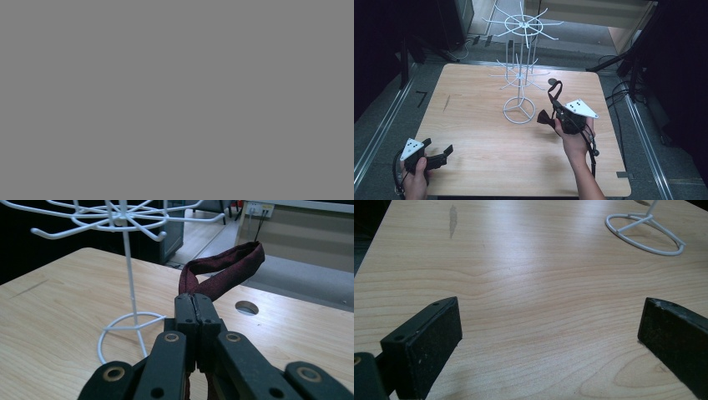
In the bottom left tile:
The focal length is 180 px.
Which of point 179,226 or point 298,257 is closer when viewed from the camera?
point 298,257

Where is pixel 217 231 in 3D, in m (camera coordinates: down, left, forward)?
(-1.056, -0.627, 2.784)

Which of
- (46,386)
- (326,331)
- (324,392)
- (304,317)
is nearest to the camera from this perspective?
(324,392)

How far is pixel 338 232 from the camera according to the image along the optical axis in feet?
3.757

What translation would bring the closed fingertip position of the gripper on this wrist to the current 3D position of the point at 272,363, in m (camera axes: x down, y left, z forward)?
(0.096, -0.145, 0.176)

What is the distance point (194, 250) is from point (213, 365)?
2.230 meters

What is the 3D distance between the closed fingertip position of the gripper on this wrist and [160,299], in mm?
297

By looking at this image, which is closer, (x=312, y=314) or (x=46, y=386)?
(x=46, y=386)

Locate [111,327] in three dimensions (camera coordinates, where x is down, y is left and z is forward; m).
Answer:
(0.050, 0.116, 0.322)

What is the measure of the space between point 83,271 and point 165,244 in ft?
4.569

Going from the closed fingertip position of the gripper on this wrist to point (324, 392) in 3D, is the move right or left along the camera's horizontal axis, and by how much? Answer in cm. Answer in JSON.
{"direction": "right", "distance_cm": 3.1}

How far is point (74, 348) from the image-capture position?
296 mm

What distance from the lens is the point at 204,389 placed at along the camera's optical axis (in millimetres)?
254

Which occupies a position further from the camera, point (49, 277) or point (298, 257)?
point (298, 257)

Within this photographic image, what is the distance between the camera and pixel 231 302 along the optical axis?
0.409 metres

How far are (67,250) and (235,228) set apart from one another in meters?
2.575

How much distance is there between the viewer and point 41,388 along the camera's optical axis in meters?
0.245

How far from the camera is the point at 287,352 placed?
305 mm

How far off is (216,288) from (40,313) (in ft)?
1.214

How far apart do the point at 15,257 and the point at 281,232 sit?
5.089 feet

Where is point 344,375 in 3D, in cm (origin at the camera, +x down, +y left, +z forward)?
(11.6, -25.6, 27.6)

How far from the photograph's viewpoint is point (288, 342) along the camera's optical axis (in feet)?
1.061

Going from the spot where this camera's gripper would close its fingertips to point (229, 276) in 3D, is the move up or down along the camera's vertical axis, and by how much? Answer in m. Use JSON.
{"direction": "up", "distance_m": 0.027}

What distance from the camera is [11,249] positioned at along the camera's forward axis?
2.598ft

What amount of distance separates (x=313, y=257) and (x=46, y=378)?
5.267 feet

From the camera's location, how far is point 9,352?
0.289 meters

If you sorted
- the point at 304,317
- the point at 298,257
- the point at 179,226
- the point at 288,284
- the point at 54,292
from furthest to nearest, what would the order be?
the point at 179,226, the point at 288,284, the point at 298,257, the point at 54,292, the point at 304,317
